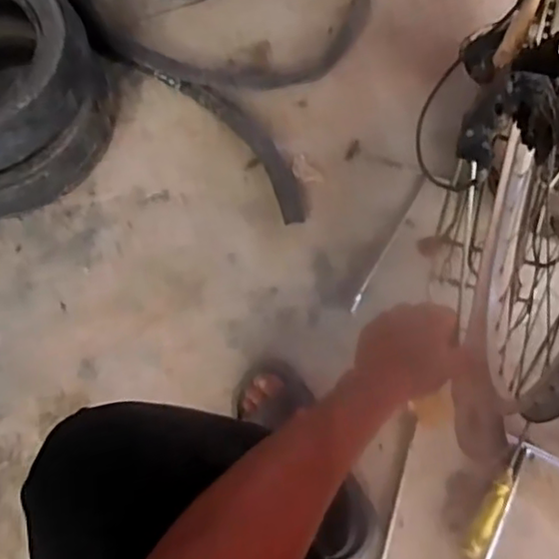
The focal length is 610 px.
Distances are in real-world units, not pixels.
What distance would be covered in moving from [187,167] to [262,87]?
0.636 feet

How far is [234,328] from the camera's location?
0.994m

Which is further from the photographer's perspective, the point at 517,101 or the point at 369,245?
the point at 369,245

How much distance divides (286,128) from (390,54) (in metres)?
0.239

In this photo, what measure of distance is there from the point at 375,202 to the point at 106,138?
47.2 cm

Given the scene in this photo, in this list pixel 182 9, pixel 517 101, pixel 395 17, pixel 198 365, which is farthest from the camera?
pixel 182 9

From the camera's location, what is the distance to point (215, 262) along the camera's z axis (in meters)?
1.026

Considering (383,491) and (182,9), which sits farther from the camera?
(182,9)

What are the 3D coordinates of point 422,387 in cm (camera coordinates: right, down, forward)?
(12.5, 9.2, 52.7)

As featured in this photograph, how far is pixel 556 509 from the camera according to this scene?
83.6cm

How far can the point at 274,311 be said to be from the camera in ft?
3.252

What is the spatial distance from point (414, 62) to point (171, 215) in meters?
0.510

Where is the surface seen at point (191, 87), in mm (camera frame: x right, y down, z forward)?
(-155, -349, 1104)

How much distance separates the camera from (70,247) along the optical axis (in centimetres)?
108.5

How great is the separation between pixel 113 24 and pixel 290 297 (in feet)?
2.143

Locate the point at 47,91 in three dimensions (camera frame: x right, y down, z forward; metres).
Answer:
(-0.349, -0.292, 0.970)

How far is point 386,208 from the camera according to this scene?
3.300 ft

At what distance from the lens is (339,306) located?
97.1 cm

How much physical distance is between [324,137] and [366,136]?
0.074 metres

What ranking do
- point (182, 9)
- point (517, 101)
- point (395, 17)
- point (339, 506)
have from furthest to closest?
point (182, 9) > point (395, 17) > point (339, 506) > point (517, 101)

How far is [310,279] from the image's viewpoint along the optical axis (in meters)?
0.996

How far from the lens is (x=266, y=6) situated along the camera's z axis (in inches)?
46.73
